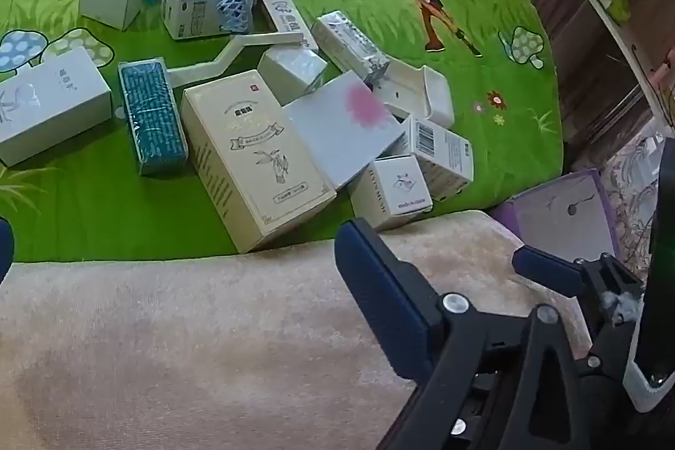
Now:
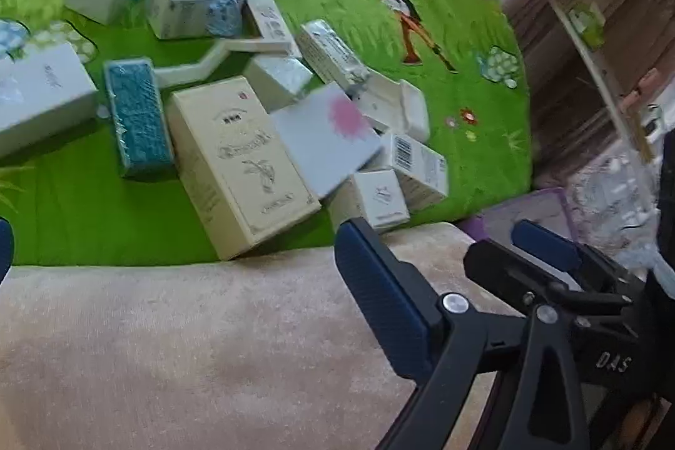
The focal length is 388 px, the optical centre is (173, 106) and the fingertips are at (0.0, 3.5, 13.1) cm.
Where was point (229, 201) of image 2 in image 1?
[241, 193]
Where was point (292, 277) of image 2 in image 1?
[307, 266]
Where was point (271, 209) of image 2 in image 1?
[283, 199]
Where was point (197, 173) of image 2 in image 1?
[211, 167]
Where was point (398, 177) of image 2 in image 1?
[421, 163]
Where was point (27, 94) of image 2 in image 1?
[44, 97]
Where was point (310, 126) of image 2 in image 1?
[326, 116]
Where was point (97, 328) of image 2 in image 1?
[103, 318]
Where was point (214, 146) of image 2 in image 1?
[226, 138]
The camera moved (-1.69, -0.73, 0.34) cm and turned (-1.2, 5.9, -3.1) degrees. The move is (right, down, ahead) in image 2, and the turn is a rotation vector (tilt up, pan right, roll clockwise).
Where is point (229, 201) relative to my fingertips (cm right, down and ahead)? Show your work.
Same point in image 1: (241, 193)
Lens distortion: small
Corrected for the turn = (241, 193) rotated by (1.2, -5.9, 3.1) degrees = (196, 186)
Disparity in x = 196 − 229 = -33 px
Pixels from centre = 196 − 173 = 23 px
Depth = (focal length × move right − pixels from centre × move ahead) ÷ disparity = (388 × (-1.69) − 23 × 0.34) ÷ (-33) = (-655.72 − 7.82) ÷ (-33) = -663.54 ÷ (-33) = 20.1 cm
Right of the camera ≈ 3.0 cm
Down from the camera ≈ 5.1 cm
From the fingertips = (right, down, depth) − fingertips = (3.0, 5.1, 20.1) − (0.0, 3.5, 13.1) = (3.0, 1.6, 7.0) cm
Between the fingers? no
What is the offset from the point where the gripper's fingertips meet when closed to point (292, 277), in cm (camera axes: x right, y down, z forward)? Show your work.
Same point in image 1: (307, 266)
Lens distortion: large, but it mostly cancels out here
Corrected for the turn = (307, 266) rotated by (1.2, -5.9, 3.1) degrees = (255, 258)
Disparity in x = 255 − 292 = -37 px
Pixels from centre = 255 − 173 = 82 px
Depth = (focal length × move right − pixels from centre × move ahead) ÷ disparity = (388 × (-1.69) − 82 × 0.34) ÷ (-37) = (-655.72 − 27.88) ÷ (-37) = -683.6 ÷ (-37) = 18.5 cm
Right of the camera ≈ 6.3 cm
Down from the camera ≈ 9.1 cm
From the fingertips = (right, down, depth) − fingertips = (6.3, 9.1, 18.5) − (0.0, 3.5, 13.1) = (6.3, 5.6, 5.4) cm
Between the fingers? no
